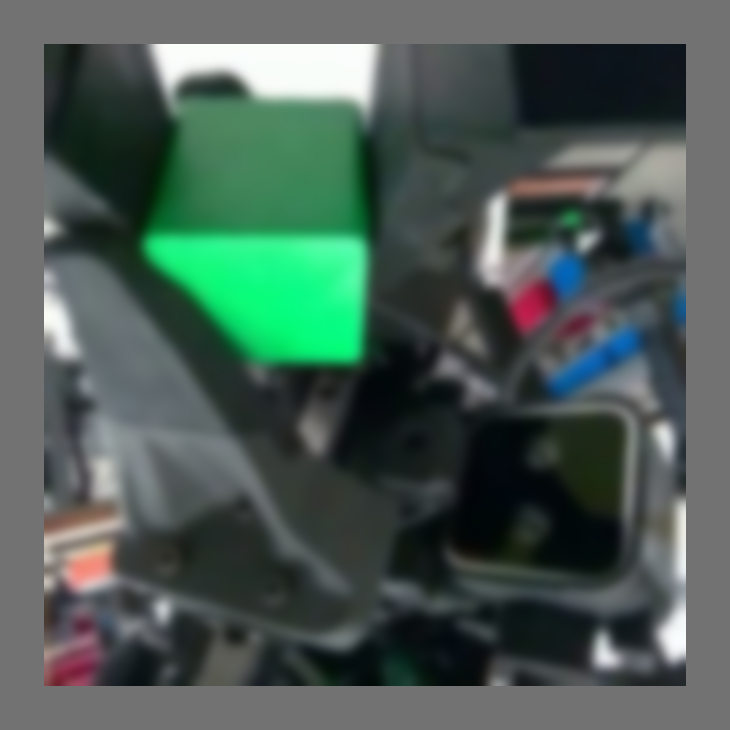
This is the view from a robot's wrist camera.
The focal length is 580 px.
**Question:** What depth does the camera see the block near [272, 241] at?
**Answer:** approximately 3.1 inches

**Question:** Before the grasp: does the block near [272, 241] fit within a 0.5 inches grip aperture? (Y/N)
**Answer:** N

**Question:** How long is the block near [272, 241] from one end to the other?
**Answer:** approximately 1.7 inches

